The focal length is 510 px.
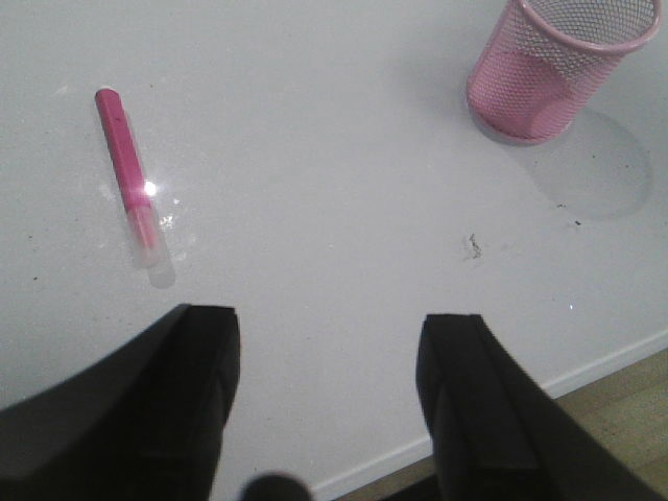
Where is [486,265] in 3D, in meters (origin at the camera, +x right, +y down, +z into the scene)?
(0.099, 0.025, 0.333)

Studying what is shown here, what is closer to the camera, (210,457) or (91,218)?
(210,457)

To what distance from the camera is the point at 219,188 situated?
1.112ft

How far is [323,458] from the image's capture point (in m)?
0.278

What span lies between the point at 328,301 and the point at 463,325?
0.210 m

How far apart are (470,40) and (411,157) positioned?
0.122m

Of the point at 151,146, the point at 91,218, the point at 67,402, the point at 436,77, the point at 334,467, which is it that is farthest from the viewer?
the point at 436,77

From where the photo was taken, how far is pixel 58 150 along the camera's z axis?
0.341 m

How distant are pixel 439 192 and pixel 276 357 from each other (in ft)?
0.510

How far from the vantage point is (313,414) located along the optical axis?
0.287m

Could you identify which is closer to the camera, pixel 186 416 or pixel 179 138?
pixel 186 416

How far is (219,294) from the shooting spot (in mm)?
310

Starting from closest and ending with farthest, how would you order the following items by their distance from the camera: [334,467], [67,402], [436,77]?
1. [67,402]
2. [334,467]
3. [436,77]

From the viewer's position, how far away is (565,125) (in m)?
0.365

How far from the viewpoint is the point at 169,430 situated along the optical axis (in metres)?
0.081

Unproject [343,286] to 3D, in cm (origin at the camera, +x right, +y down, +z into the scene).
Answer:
(0.6, 3.7, 31.9)

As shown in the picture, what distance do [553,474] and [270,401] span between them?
23.6 cm

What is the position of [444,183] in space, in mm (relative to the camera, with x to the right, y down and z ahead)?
(76, -31, 355)

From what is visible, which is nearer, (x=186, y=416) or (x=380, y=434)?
(x=186, y=416)

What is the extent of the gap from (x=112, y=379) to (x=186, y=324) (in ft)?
0.080

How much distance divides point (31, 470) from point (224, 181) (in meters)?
0.289

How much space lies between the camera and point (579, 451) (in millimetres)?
74

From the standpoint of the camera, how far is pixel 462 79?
39.2 cm
